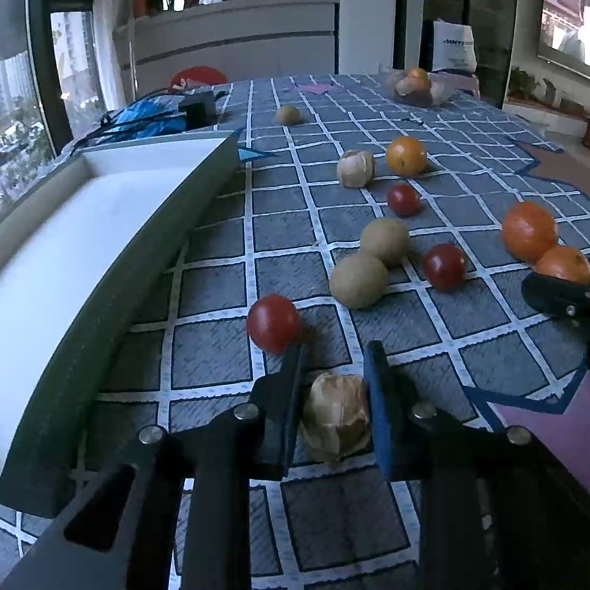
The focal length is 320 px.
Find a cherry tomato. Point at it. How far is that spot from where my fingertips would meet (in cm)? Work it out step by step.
Where the fingertips would meet: at (332, 355), depth ≈ 13.1 cm
Cherry tomato: at (273, 321), depth ≈ 12.2 cm
Forward = object depth - fingertip depth = 12.2 - 13.1 = -0.9 cm
Right of the fingertips ≈ -2.3 cm
Down from the fingertips ≈ -1.6 cm
Straight-line distance = √(forward² + right² + down²) = √((-0.9)² + (-2.3)² + (-1.6)²) = 2.9 cm
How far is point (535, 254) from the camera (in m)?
0.161
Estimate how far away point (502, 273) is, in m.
0.168
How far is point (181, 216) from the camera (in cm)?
17.5
